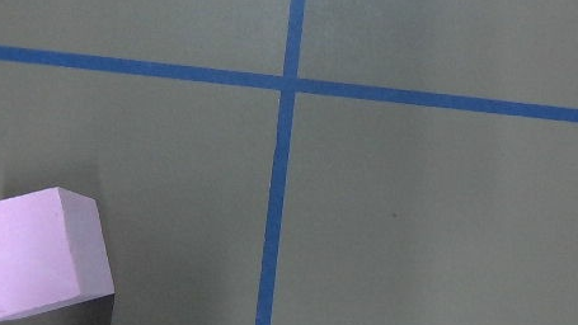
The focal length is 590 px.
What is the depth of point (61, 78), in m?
0.40
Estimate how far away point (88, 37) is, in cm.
40.1
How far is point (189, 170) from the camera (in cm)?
39.5
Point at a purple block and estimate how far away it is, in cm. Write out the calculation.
Location: (31, 250)
Edges: (18, 196), (42, 312)
Size in pixels = sqrt((42 - 18)^2 + (312 - 196)^2) = 118 px
Physical size ≈ 6.6 cm
Distance from the camera = focal length * physical size / size in pixels = 590 * 6.6 / 118 = 33.0 cm
